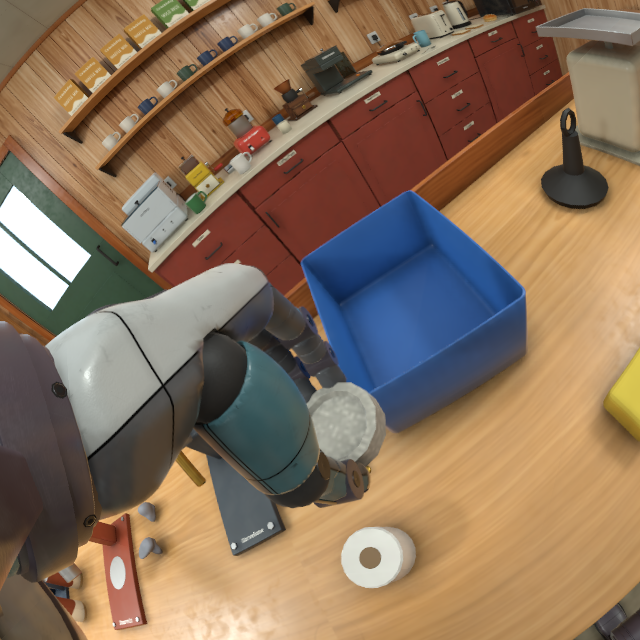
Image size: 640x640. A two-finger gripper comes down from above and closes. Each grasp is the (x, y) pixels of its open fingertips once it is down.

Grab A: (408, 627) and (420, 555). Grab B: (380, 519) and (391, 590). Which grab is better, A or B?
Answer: B

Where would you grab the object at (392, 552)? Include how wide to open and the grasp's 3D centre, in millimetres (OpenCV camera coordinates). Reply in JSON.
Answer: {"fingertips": [[375, 519], [388, 593]], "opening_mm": 89, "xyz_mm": [66, 252, 277]}

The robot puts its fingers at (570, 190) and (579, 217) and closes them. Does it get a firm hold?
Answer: No

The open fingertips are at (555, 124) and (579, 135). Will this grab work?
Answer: Yes

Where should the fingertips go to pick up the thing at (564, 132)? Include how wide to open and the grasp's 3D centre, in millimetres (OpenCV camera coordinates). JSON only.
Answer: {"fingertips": [[547, 128], [585, 131]], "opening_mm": 63, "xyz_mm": [371, -287, 327]}

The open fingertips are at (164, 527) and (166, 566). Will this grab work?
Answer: No

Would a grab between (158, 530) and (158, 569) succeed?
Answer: Yes

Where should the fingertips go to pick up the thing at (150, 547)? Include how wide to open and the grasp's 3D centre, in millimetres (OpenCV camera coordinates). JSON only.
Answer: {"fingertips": [[150, 536], [163, 562]], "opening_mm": 71, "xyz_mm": [-304, 426, 442]}

